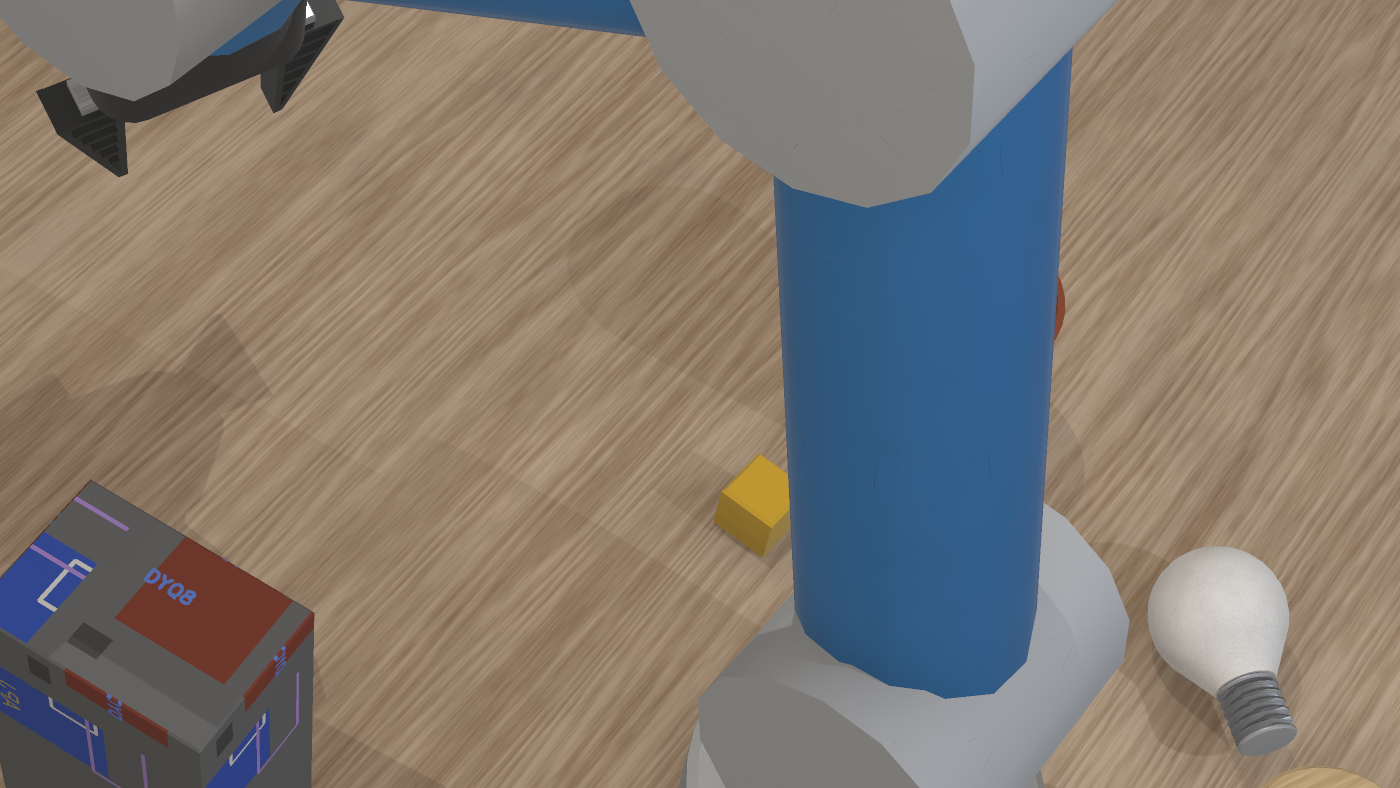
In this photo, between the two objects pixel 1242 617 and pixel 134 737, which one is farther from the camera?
pixel 1242 617

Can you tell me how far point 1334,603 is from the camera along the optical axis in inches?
42.34

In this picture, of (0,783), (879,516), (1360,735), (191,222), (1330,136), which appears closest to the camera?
(879,516)

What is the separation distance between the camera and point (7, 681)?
0.821 metres

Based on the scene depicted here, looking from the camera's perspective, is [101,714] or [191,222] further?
[191,222]

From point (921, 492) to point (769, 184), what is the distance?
44.2cm

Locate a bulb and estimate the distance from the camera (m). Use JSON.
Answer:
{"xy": [1227, 639], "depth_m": 1.000}

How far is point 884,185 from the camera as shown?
629mm

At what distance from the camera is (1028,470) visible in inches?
30.23

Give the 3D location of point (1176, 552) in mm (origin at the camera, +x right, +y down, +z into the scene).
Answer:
(210, 70, 1080)

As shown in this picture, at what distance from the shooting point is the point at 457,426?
1.066 m

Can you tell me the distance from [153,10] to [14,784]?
340mm

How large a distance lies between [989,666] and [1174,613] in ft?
0.692

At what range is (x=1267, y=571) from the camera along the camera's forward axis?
40.03 inches

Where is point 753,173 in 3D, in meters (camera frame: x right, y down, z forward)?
(0.026, -0.105, 1.173)

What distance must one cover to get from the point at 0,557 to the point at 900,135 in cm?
52.7

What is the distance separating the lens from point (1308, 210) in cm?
120.8

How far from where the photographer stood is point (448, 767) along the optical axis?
97.2 cm
